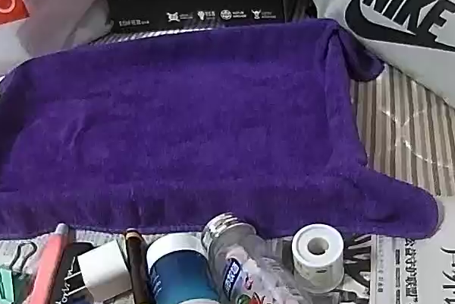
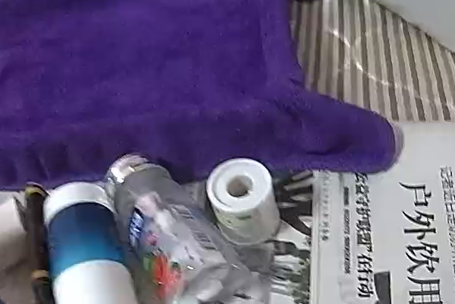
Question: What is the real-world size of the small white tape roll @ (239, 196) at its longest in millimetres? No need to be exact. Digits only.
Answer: 42

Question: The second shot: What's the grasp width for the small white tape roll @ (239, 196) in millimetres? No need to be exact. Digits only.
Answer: 27

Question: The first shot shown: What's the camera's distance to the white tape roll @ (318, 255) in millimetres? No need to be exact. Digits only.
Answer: 267

